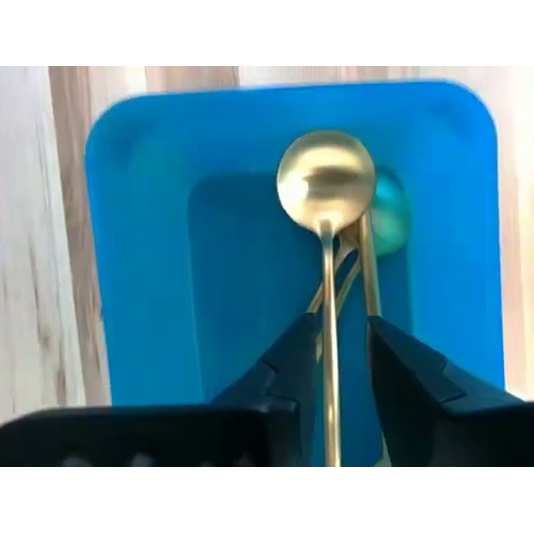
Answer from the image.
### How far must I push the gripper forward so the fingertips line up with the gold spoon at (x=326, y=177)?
3 centimetres.

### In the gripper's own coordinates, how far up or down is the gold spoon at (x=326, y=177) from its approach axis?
Up 4 centimetres.

